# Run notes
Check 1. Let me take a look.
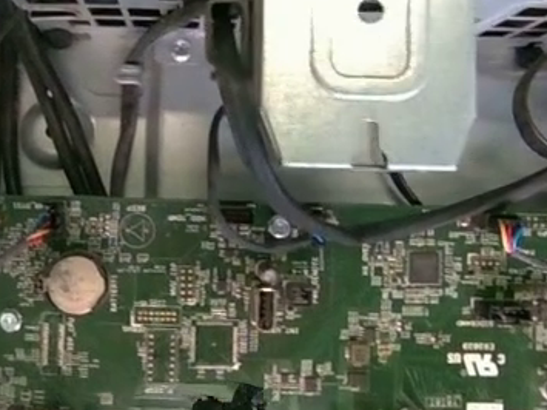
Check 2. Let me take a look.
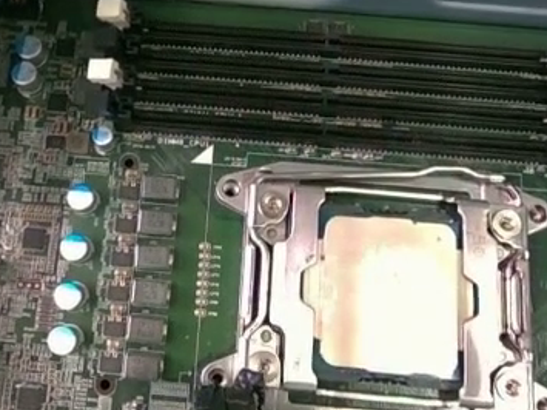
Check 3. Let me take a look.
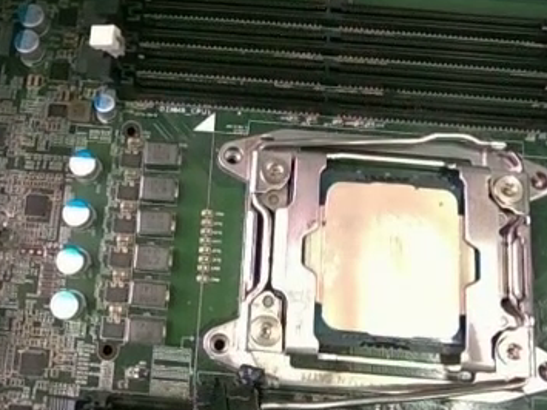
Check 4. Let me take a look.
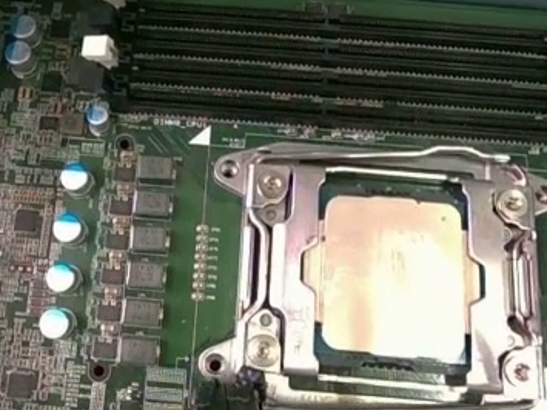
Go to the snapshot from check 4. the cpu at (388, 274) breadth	5 cm
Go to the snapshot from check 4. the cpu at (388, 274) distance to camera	17 cm
